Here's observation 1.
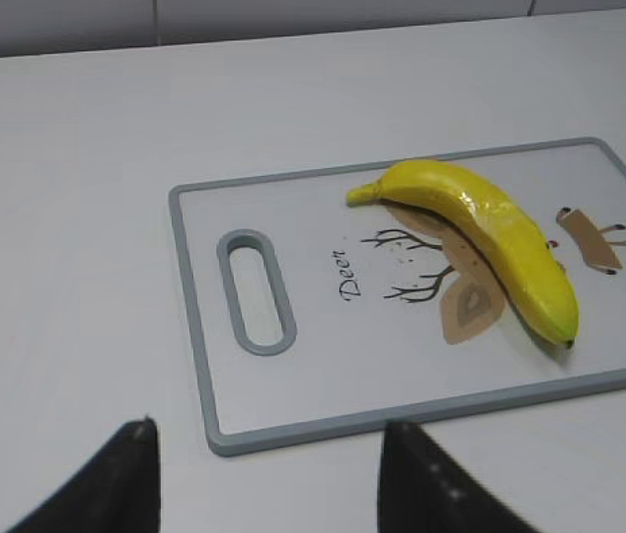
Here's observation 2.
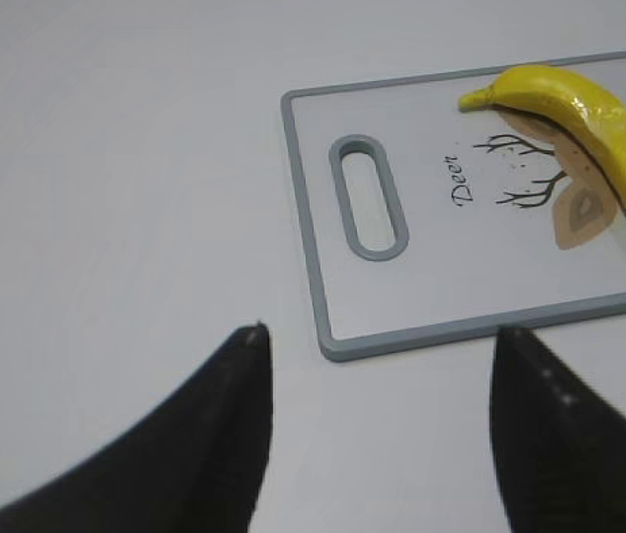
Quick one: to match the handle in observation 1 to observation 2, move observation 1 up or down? Up.
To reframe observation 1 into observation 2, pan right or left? Left.
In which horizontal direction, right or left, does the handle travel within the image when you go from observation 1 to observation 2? Right.
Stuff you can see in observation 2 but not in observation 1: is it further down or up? Down.
